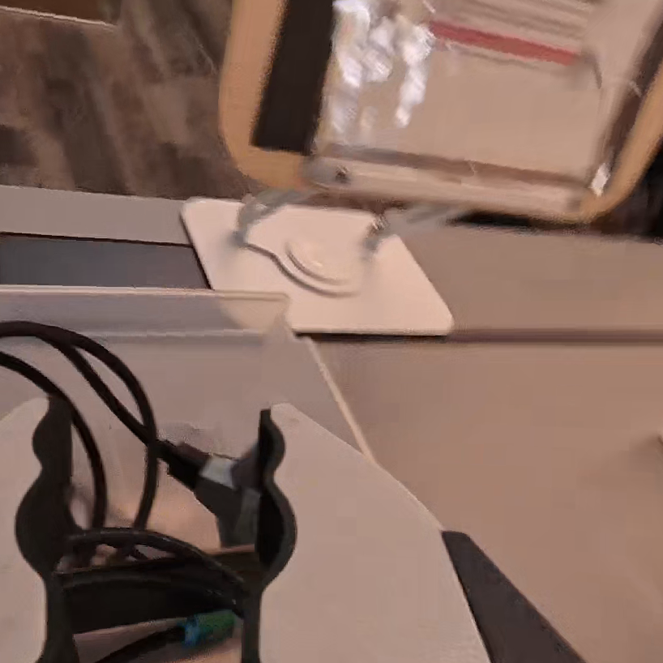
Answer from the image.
Q: In this picture, how far from the camera is pixel x=10, y=119? Give it in centimeters.
A: 192.8 centimeters
Q: In this picture, how far from the camera is pixel x=373, y=46? Give it in centimeters.
A: 42.4 centimeters
Q: In this picture, how far from the camera is pixel x=271, y=423? Give it in centimeters.
A: 11.7 centimeters
